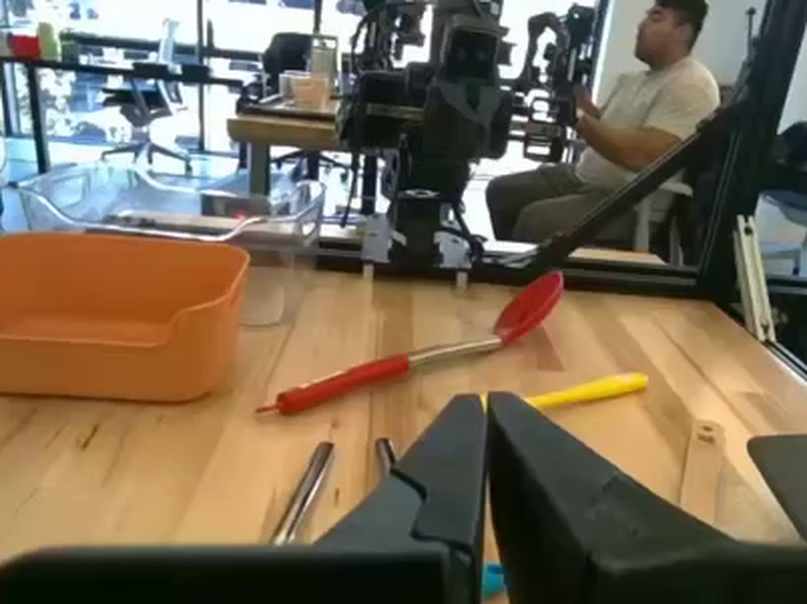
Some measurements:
Lining my fingers up with the yellow spoon takes a sideways move of 14.6 cm right.
The approach-axis offset between the TCP and the yellow spoon is 38.0 cm.
